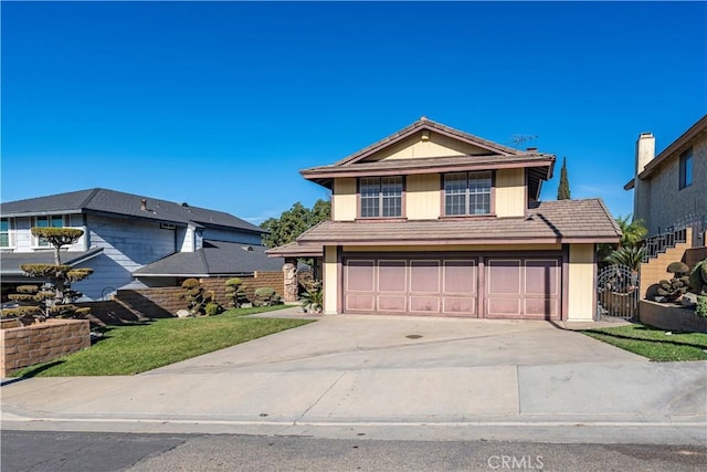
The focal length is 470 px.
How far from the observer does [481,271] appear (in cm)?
1585

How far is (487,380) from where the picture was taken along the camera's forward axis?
8047 millimetres

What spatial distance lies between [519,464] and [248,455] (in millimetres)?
2986

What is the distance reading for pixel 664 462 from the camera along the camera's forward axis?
15.7 feet

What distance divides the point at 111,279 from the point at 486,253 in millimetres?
18625

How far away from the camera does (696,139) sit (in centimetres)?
1745

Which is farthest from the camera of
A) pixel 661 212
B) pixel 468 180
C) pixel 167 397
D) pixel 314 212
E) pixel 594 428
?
pixel 314 212

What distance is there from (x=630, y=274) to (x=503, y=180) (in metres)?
5.04

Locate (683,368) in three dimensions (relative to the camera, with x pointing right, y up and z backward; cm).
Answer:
(556, -223, -785)

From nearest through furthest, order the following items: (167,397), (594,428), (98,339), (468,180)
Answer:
(594,428)
(167,397)
(98,339)
(468,180)

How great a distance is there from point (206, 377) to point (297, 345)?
10.6 ft

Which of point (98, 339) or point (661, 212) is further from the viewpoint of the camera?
point (661, 212)

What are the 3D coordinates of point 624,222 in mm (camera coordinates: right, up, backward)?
(11822, 578, -20312)

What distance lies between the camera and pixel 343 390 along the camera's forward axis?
26.2 feet

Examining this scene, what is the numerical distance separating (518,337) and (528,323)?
9.26 feet

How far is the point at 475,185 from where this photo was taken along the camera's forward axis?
54.7 ft

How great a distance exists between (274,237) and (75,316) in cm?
4214

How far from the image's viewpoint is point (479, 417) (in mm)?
6449

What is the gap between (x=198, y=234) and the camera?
29266 mm

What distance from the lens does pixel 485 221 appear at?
1620cm

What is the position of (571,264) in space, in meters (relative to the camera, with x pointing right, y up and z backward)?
(7.01, -0.92, -14.97)

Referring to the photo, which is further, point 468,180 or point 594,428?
point 468,180

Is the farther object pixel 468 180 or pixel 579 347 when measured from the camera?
pixel 468 180
